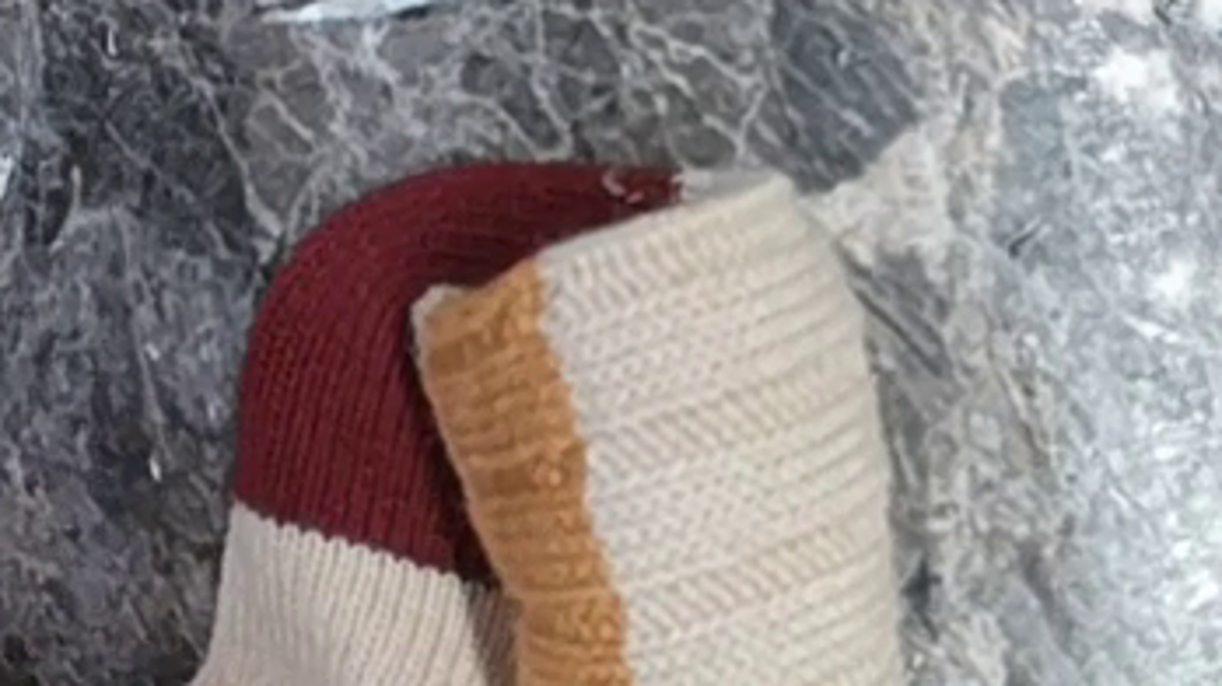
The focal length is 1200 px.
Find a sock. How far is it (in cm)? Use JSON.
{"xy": [653, 397], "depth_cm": 8.2}
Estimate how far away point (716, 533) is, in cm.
8.3
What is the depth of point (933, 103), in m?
0.12
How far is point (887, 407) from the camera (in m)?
0.11
